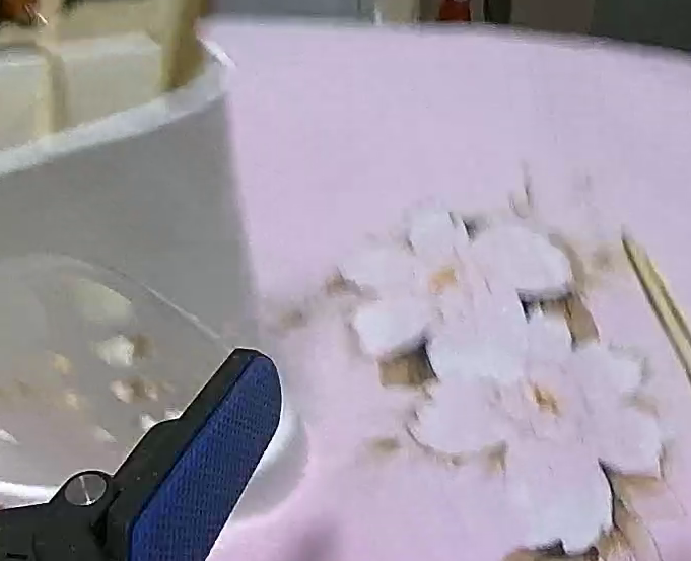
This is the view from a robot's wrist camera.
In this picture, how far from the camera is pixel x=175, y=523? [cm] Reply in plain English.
8.2 centimeters, roughly.

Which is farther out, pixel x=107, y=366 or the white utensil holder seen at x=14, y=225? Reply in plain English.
The more distant is pixel x=107, y=366.

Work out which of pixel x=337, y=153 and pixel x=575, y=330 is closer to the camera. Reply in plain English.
pixel x=575, y=330

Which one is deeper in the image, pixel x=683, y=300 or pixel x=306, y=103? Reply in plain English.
Pixel x=306, y=103, it's more distant.

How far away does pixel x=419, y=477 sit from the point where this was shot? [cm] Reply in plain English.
19.2 centimeters from the camera.

